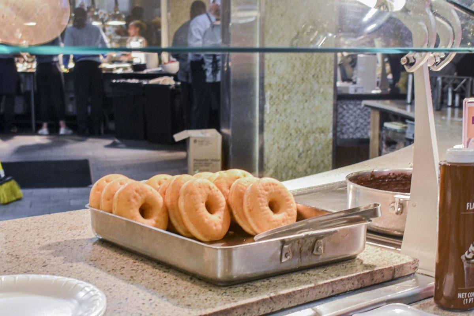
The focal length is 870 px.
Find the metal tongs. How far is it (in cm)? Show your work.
Position in the image: (324, 222)
Edge pixels: (253, 239), (379, 209)
Size in pixels = sqrt((379 - 253)^2 + (239 - 209)^2) = 130 px
True size ≈ 21.3 cm
Distance = focal length * true size / size in pixels = 870 * 21.3 / 130 = 142.5 cm
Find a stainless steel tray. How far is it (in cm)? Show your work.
Position in the image: (234, 249)
Edge pixels: (95, 234), (358, 253)
Size in pixels = sqrt((358 - 95)^2 + (253 - 234)^2) = 264 px
True size ≈ 43.0 cm
Distance = focal length * true size / size in pixels = 870 * 43.0 / 264 = 141.7 cm
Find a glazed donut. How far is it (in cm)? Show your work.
Position in the image: (174, 204)
Edge pixels: (176, 176), (179, 233)
Size in pixels = sqrt((179 - 176)^2 + (233 - 176)^2) = 57 px
True size ≈ 9.6 cm
Distance = focal length * true size / size in pixels = 870 * 9.6 / 57 = 146.5 cm
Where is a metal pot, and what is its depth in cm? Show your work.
Position in the image: (382, 197)
Edge pixels: (351, 173), (404, 230)
Size in pixels = sqrt((404 - 351)^2 + (230 - 173)^2) = 78 px
True size ≈ 14.1 cm
Distance = focal length * true size / size in pixels = 870 * 14.1 / 78 = 157.3 cm
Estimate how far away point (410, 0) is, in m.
1.425
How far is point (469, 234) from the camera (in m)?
1.304
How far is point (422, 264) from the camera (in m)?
1.523
